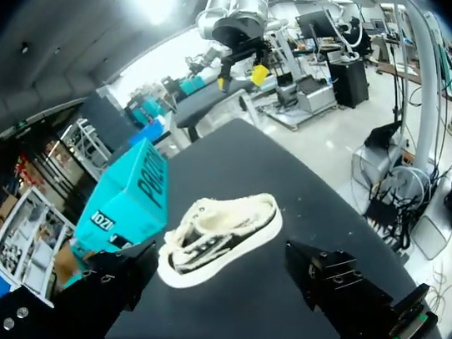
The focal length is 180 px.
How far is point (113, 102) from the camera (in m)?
1.442
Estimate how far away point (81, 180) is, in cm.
294.4
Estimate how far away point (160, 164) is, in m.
0.678
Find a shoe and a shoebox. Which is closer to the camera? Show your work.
Shoe: pixel (218, 231), depth ≈ 24.3 cm
Shoebox: pixel (125, 211), depth ≈ 39.6 cm
Comparison: 24.3 < 39.6
Answer: shoe
